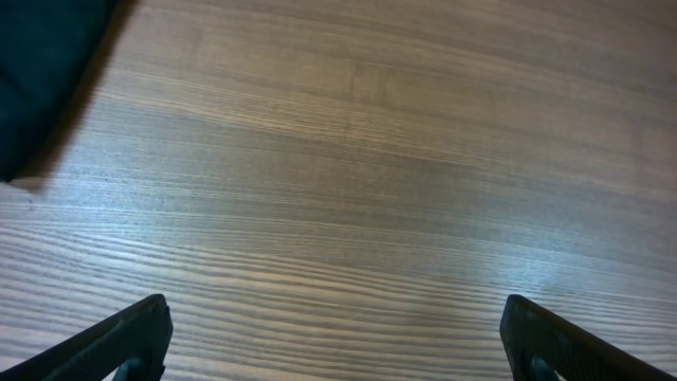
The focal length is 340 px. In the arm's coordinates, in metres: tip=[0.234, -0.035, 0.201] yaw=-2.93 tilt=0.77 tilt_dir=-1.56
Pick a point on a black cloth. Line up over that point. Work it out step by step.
Black cloth: at (53, 30)
Spot straight below the gripper: (290, 301)
Error right in the picture ≈ -0.212 m
Error up in the picture ≈ 0.217 m
Picture right, in the arm's axes = (cos(yaw), sin(yaw)) = (cos(-2.93), sin(-2.93)) = (-0.978, -0.210)
Picture up, in the arm's axes = (-sin(yaw), cos(yaw)) = (0.210, -0.978)
Move = error right × picture right + error up × picture up = -0.212 × (-0.978, -0.210) + 0.217 × (0.210, -0.978) = (0.253, -0.168) m
New position = tip + move = (0.234, -0.035) + (0.253, -0.168) = (0.487, -0.203) m
Length of the move = √(0.253² + (-0.168)²) = 0.304 m
Already lined up (within 0.02 m)? 0.304 ≥ 0.02, so no
